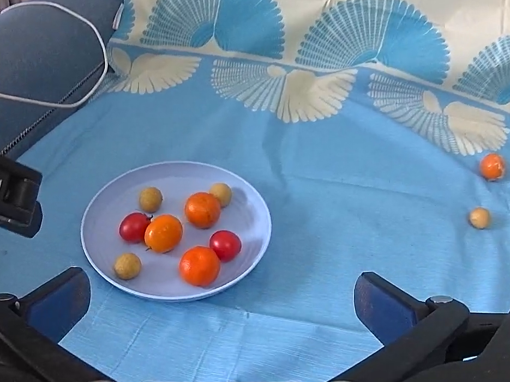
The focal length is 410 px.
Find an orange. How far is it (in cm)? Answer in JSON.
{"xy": [198, 265], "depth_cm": 36.1}
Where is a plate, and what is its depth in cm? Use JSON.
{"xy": [246, 216], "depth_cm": 43.1}
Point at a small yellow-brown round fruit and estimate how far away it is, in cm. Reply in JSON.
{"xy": [128, 265], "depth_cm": 36.5}
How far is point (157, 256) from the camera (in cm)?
39.3
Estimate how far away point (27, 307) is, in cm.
9.0
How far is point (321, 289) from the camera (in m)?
0.371
